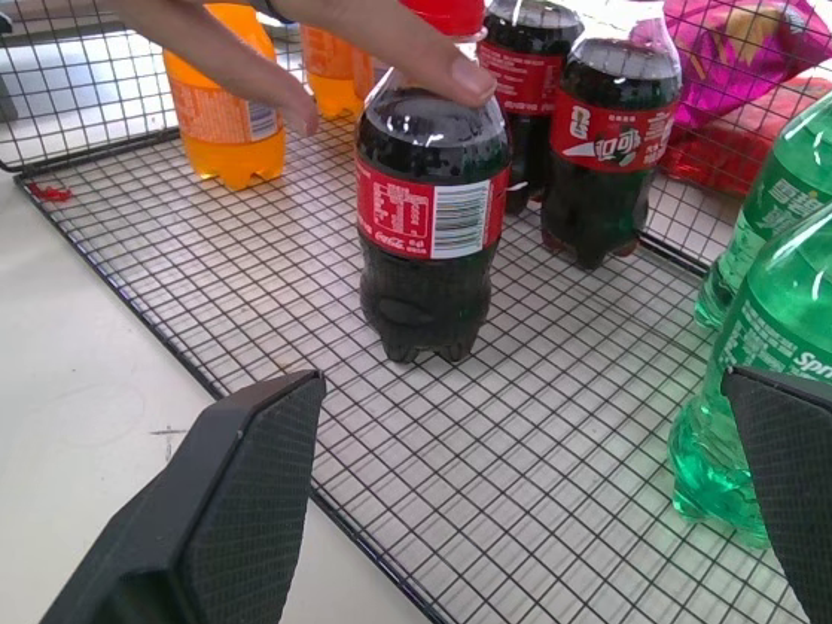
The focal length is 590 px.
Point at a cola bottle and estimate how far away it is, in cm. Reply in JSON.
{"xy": [619, 88], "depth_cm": 27.2}
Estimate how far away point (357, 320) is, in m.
0.302
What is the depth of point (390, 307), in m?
0.257
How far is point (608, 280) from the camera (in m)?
0.350
